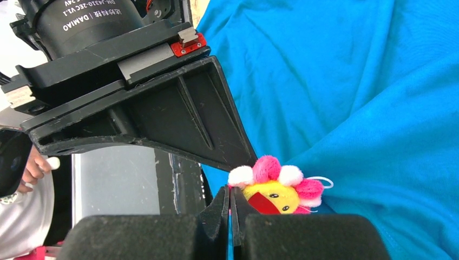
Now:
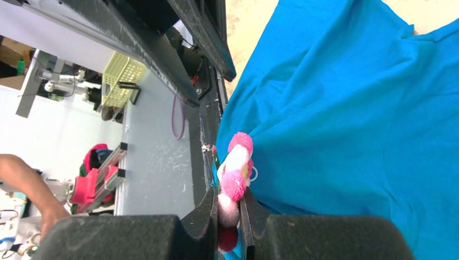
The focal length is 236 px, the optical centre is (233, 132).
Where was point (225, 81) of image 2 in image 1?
[191, 3]
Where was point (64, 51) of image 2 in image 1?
out of view
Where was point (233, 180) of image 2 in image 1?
moved
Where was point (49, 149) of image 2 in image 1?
out of view
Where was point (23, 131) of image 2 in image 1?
out of view
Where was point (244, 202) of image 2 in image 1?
on the gripper
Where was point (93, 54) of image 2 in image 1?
out of view
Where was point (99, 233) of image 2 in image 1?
on the gripper
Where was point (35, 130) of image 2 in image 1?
out of view
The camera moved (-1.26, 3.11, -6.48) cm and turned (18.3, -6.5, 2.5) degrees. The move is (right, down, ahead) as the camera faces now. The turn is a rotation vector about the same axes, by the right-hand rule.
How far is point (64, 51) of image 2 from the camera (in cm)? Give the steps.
Same point in image 1: out of view, so can't triangulate
Depth by eye ≈ 101.7 cm
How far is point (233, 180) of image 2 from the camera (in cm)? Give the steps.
Same point in image 1: it moved, so can't triangulate
Depth by eye ≈ 11.5 cm
